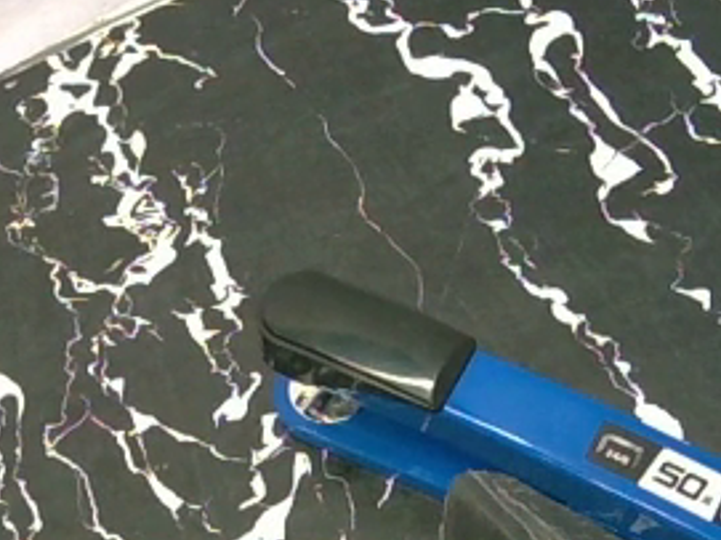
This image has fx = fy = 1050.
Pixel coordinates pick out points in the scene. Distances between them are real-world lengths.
From the point at column 371, row 70 to the point at column 224, row 528 it is 8 inches.
The point at column 448, row 312 lies at roughly 15 inches from the camera.
distance from the point at column 482, row 368 to the point at column 134, row 254 is roughly 7 inches
The point at column 371, row 70 lies at roughly 18 inches from the camera.
Of the point at column 594, row 254 and the point at column 623, row 466, the shallower in depth is the point at column 623, row 466.
